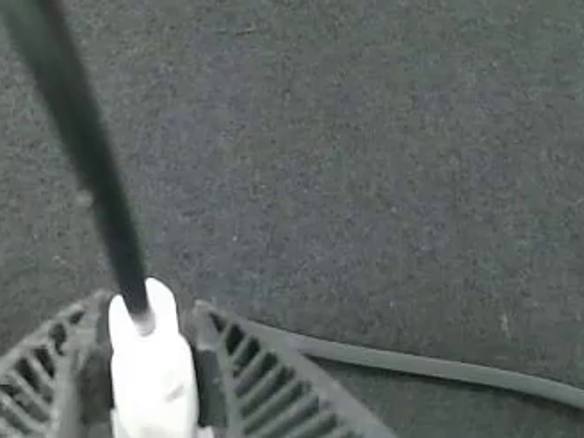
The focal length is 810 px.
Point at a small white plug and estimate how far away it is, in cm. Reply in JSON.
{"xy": [155, 426], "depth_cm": 12.0}
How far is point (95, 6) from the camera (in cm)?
25.9
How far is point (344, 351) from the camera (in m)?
0.208
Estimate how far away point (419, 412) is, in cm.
20.2
